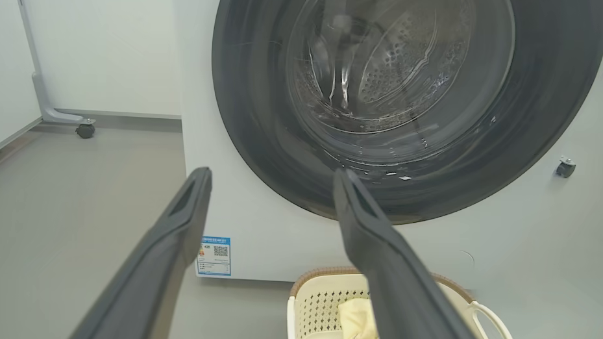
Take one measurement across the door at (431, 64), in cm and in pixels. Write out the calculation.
Physical size: about 47.3 cm
Edges: (212, 64), (598, 64)
Size in pixels = 598 - 212 = 386 px
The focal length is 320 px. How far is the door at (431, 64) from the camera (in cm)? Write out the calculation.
Depth = focal length * physical size / size in pixels = 320 * 47.3 / 386 = 39.2 cm
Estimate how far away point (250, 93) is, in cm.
42.6
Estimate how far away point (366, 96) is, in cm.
49.4
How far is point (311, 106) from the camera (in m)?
0.482
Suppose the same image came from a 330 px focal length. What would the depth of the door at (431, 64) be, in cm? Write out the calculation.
Depth = focal length * physical size / size in pixels = 330 * 47.3 / 386 = 40.4 cm
